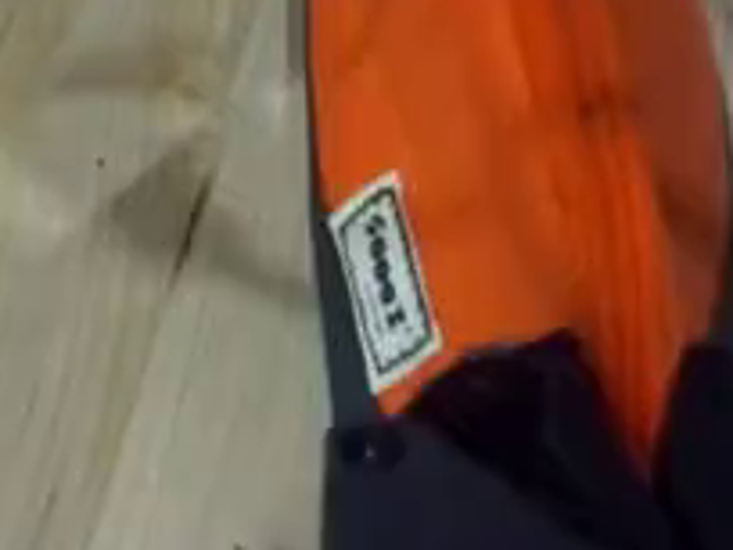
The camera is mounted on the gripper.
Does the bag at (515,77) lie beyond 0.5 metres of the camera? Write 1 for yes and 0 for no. 0
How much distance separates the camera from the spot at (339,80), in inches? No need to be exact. 10 inches.
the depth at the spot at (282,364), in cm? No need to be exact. 28 centimetres.
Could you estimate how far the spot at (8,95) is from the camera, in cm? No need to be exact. 32 centimetres.
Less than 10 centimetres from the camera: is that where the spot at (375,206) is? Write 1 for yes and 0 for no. 0
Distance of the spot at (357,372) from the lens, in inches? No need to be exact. 10 inches.
